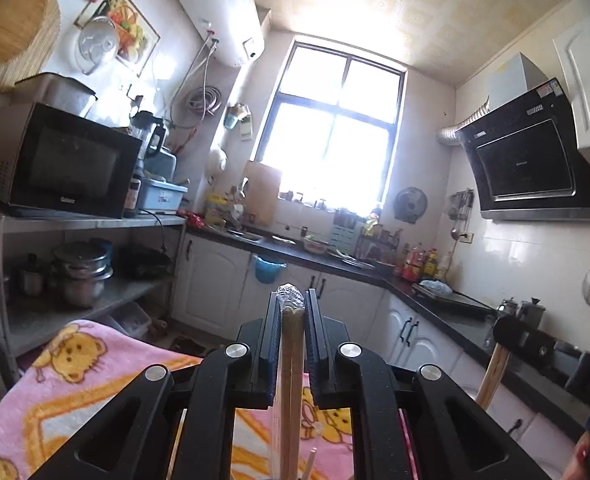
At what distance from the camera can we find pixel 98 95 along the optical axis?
0.799m

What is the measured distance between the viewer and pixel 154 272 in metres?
1.269

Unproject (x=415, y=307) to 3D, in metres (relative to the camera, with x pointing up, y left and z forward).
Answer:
(-0.305, -0.549, 1.068)

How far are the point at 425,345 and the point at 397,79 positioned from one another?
2.406 m

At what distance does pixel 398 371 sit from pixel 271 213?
1.982 meters

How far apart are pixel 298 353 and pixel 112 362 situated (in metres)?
0.519

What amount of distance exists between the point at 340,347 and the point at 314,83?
251.4 centimetres

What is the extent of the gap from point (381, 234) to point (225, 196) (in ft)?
4.107

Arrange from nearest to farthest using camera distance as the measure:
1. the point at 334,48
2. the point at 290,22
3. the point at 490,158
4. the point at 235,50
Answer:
the point at 490,158
the point at 235,50
the point at 290,22
the point at 334,48

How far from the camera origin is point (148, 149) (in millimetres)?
934

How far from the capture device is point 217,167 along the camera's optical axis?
1804 mm

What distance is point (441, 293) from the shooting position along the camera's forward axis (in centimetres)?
120.7

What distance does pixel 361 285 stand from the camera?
1496 millimetres

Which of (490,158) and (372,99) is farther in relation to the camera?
(372,99)

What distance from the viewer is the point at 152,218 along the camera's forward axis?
107.3 cm

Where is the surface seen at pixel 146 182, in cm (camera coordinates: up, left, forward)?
(25.9, 66.8, 101.7)

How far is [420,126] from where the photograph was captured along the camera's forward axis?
1999mm

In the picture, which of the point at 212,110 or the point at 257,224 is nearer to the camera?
the point at 212,110

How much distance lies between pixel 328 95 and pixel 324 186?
34.52 inches

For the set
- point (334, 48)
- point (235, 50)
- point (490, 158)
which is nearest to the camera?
point (490, 158)

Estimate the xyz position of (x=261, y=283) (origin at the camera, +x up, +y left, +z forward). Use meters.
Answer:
(-0.253, 0.192, 1.492)

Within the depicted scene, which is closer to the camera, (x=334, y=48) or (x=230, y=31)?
(x=230, y=31)

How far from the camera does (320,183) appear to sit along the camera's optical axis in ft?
6.947
